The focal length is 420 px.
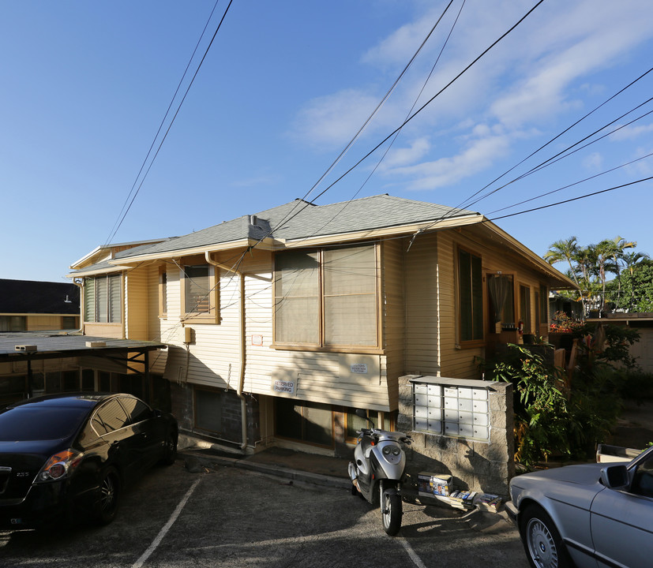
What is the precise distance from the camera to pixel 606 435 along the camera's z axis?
8023 millimetres

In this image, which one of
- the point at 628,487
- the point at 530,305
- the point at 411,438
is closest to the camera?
the point at 628,487

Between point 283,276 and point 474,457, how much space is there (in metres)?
5.07

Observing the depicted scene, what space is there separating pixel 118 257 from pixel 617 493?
11951mm

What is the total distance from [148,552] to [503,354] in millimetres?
7992

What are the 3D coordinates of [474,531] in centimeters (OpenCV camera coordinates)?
(187, 313, 534)

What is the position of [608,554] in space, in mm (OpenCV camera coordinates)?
(2237, 2153, 3354)

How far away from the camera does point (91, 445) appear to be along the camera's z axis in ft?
17.9

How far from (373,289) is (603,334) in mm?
12605

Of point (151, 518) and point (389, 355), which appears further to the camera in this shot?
point (389, 355)

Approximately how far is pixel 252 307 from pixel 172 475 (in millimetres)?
3729

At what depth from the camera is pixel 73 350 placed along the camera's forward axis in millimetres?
9094

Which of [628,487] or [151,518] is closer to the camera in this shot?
[628,487]

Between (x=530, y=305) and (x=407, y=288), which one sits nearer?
(x=407, y=288)

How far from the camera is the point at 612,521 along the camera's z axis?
3.34 meters

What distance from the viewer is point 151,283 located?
12.7 m

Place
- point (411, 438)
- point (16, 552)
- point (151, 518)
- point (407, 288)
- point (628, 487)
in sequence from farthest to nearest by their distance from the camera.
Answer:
point (407, 288) > point (411, 438) > point (151, 518) > point (16, 552) > point (628, 487)

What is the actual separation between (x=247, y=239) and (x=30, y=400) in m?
4.61

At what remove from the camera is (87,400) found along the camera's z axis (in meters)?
6.25

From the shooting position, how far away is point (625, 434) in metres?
9.62

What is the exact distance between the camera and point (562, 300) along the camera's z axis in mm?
29250

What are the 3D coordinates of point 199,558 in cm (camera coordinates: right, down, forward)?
(-143, 308, 474)

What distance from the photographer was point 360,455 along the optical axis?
6176 millimetres
